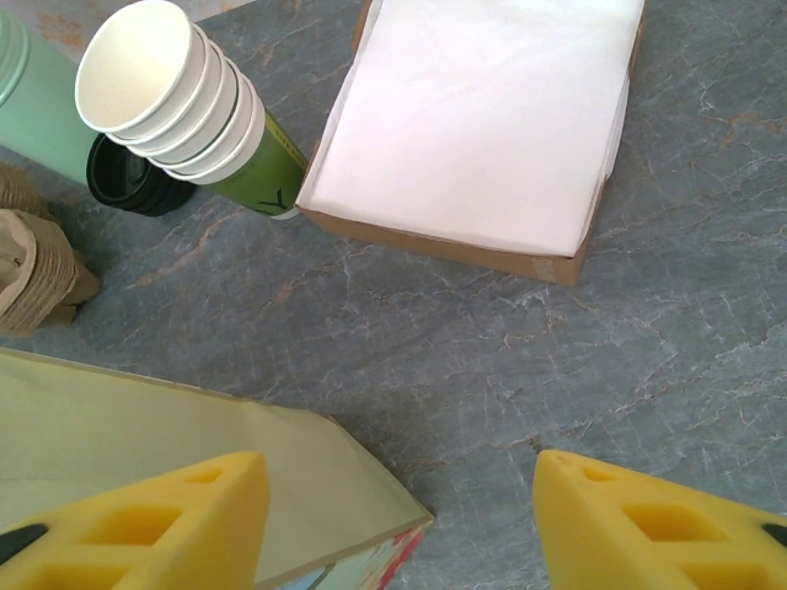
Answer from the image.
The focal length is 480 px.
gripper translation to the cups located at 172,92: 0.13 metres to the left, 0.06 metres up, 0.22 metres forward
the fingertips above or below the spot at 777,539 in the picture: above
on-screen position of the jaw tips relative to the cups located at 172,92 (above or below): below
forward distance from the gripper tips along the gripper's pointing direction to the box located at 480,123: 0.29 metres
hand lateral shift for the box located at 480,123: 0.06 metres to the right
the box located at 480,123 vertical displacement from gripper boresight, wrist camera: 0.03 metres up
